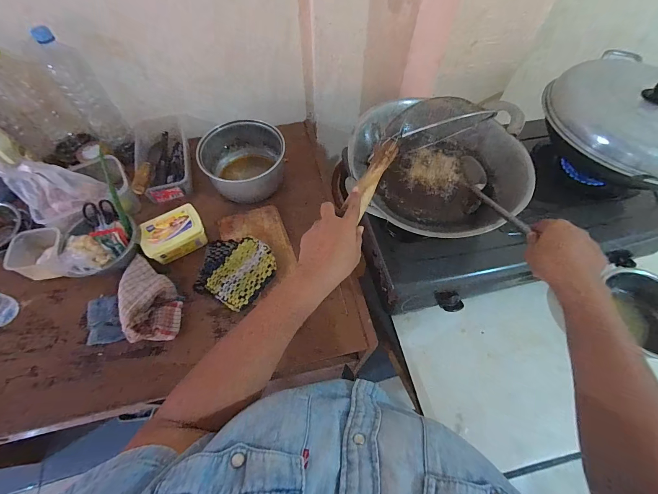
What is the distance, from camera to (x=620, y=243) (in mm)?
707

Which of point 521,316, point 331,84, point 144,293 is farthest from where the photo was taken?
point 331,84

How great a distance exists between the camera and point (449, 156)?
2.191ft

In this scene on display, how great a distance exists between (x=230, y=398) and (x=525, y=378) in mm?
628

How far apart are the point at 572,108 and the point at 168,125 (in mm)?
987

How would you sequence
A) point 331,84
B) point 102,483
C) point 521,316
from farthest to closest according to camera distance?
point 331,84 → point 521,316 → point 102,483

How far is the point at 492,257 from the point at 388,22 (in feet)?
2.030

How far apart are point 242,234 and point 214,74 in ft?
1.405

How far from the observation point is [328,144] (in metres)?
1.019

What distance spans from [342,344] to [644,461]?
1.457 ft

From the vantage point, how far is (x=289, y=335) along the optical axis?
1.103ft

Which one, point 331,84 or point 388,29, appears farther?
point 331,84

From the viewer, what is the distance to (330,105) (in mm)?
908

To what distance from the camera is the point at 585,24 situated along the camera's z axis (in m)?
0.876

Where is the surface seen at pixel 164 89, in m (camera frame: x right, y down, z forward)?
(-0.428, -0.409, 0.787)

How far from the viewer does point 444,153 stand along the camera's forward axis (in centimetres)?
67.7

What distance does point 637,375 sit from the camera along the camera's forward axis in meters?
0.282

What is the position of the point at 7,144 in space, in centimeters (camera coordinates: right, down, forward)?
(-72.6, -23.1, 68.5)

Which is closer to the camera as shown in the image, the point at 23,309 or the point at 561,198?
the point at 23,309

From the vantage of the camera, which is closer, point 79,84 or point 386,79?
point 79,84

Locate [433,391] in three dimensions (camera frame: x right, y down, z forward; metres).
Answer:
(0.220, 0.303, 0.637)

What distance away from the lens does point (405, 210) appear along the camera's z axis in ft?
1.992

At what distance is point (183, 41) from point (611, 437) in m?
0.994
